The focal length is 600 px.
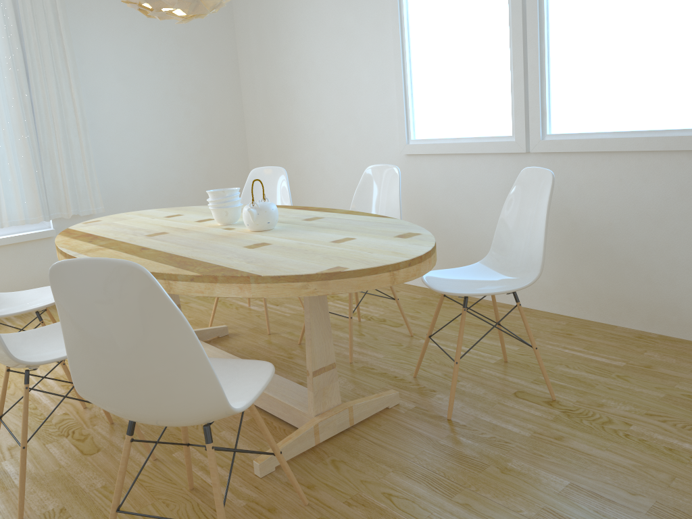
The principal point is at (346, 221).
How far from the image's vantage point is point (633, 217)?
2920 millimetres

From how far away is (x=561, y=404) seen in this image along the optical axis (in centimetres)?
232

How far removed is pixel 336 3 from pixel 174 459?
3.19 metres

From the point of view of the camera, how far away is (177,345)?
131 cm

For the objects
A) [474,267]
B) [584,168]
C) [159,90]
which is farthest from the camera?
[159,90]

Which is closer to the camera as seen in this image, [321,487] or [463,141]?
[321,487]

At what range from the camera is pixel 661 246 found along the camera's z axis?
2847 millimetres

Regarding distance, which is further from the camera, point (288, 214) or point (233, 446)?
point (288, 214)

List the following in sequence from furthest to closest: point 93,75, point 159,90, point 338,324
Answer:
point 159,90
point 93,75
point 338,324

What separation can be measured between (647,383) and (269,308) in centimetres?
221

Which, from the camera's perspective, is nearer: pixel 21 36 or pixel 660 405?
pixel 660 405

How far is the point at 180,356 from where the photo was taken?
4.33 feet

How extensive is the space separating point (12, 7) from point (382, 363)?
11.0 feet

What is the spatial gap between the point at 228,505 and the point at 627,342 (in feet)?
6.55

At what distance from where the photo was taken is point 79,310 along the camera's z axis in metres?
1.33

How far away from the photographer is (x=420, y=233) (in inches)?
84.4

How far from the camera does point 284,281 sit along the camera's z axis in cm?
170

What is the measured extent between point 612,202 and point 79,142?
3.54 m

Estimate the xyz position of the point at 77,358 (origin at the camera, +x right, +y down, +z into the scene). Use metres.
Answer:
(-0.64, 0.33, 1.43)

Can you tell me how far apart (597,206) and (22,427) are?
105 inches

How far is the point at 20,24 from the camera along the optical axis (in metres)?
4.02

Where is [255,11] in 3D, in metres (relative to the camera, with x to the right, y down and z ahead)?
(-0.75, -1.73, 4.91)

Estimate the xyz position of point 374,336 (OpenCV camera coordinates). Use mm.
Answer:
(153, 614, 3188)
